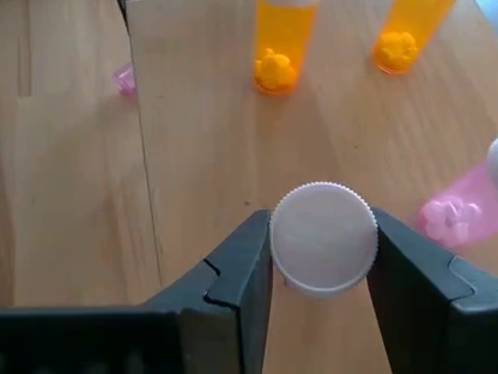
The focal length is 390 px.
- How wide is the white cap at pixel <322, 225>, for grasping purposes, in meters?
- around 0.025 meters
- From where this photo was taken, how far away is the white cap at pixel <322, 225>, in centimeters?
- around 9.0 centimeters
